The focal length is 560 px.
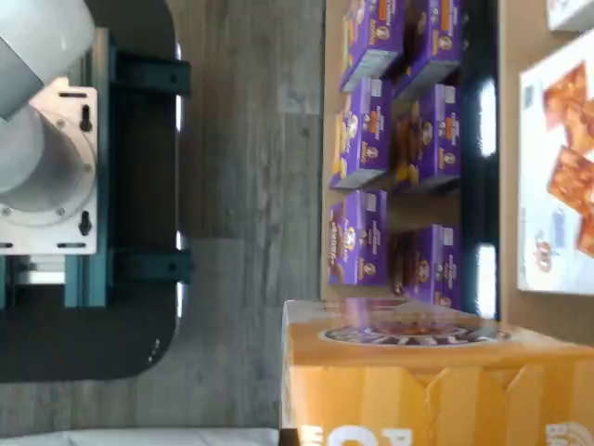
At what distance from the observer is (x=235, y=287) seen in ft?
3.500

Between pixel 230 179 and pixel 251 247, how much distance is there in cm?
13.7

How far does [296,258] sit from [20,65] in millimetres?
744

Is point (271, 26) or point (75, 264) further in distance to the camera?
point (271, 26)

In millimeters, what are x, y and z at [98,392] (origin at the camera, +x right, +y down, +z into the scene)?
(-371, 286, 1013)

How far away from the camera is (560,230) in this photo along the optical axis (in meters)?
0.319

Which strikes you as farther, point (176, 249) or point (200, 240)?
point (200, 240)

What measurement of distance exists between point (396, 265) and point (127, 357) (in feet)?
1.626

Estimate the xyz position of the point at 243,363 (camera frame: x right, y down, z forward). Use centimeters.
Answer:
(-11.6, 24.6, 105.7)

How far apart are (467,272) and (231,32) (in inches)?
33.62

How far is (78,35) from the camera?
1.310ft

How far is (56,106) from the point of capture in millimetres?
636

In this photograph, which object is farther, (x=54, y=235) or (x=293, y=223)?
(x=293, y=223)

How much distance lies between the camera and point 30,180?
1.649ft

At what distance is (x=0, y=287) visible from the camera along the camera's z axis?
629 mm

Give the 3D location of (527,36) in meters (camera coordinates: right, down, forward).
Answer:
(0.150, -0.132, 0.381)

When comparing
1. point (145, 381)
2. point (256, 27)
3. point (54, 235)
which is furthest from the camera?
point (256, 27)

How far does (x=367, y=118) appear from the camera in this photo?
2.750ft

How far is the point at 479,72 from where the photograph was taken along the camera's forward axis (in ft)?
1.349

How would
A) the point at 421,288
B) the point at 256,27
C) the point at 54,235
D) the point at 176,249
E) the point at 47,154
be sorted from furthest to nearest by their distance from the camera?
the point at 256,27, the point at 421,288, the point at 176,249, the point at 54,235, the point at 47,154

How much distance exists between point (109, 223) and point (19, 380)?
0.218 m

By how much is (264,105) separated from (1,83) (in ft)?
2.448

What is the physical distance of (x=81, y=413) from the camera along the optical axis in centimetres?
100.5
